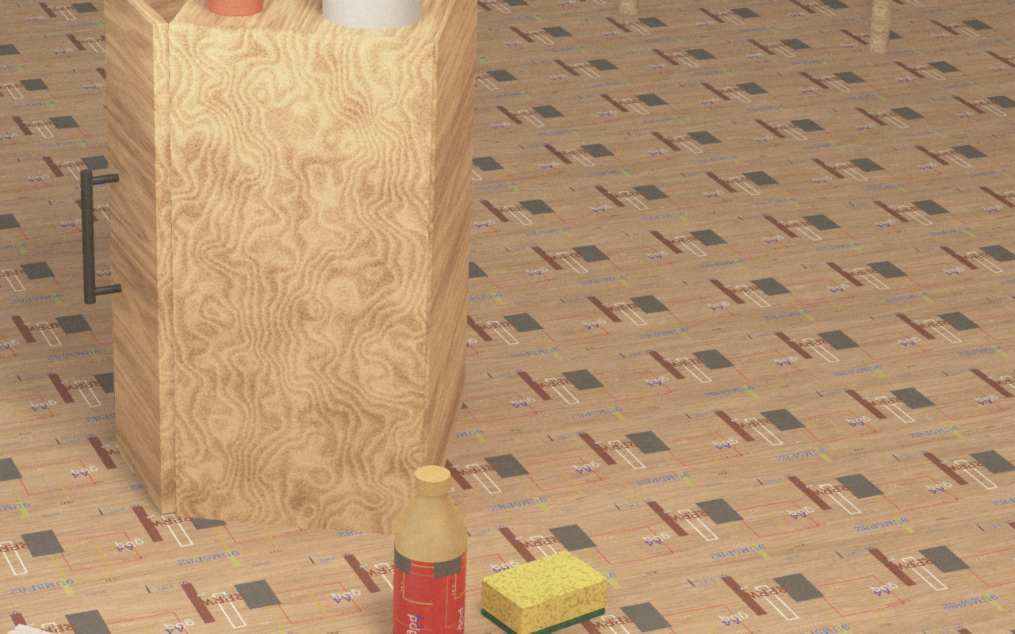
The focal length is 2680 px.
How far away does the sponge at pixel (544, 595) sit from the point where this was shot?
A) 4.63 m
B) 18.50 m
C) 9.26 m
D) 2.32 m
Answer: D
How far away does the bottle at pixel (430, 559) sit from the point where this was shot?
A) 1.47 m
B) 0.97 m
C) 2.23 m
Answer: C
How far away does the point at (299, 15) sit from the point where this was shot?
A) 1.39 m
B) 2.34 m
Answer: B
